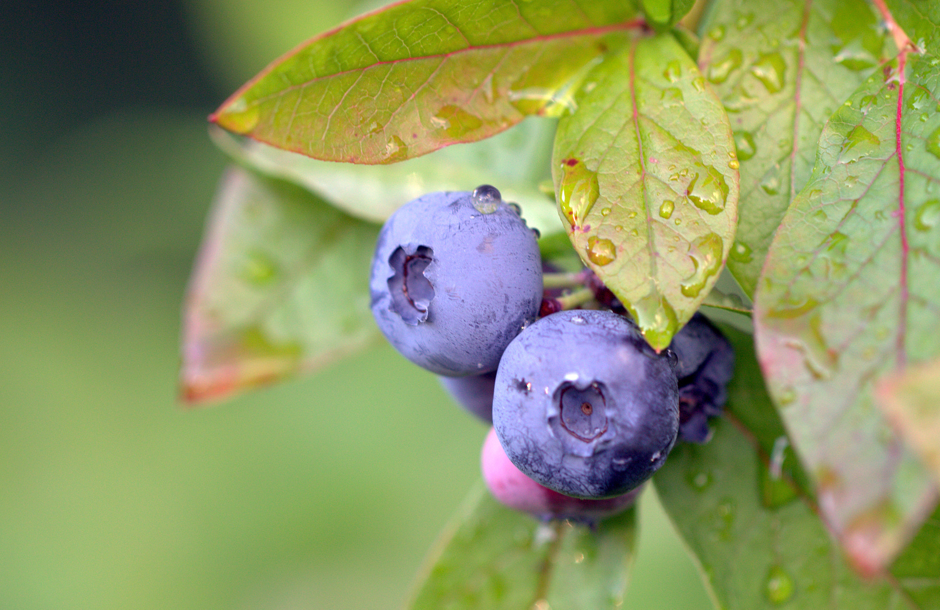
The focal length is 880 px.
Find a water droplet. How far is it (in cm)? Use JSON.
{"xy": [576, 190], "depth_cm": 6.8}
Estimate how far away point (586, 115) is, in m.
0.073
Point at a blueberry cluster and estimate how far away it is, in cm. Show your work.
Position in the image: (539, 357)
Edges: (383, 227), (663, 461)
Size in the image = √((663 - 383)² + (461 - 227)²) = 365 px
Physical size ≈ 3.1 cm
Depth = focal length · physical size / size in the image = 880 · 3.1 / 365 = 7.5 cm
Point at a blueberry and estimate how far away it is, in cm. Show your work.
Position in the image: (584, 404)
Edges: (523, 331), (649, 476)
Size in the image = √((649 - 523)² + (476 - 331)²) = 192 px
Physical size ≈ 1.5 cm
Depth = focal length · physical size / size in the image = 880 · 1.5 / 192 = 6.9 cm
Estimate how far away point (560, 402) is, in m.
0.071
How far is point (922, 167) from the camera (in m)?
0.063
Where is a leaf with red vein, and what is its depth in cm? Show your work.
Position in the image: (648, 183)
Edges: (636, 42), (664, 347)
Size in the image = √((664 - 636)² + (347 - 42)²) = 306 px
Physical size ≈ 2.3 cm
Depth = focal length · physical size / size in the image = 880 · 2.3 / 306 = 6.6 cm
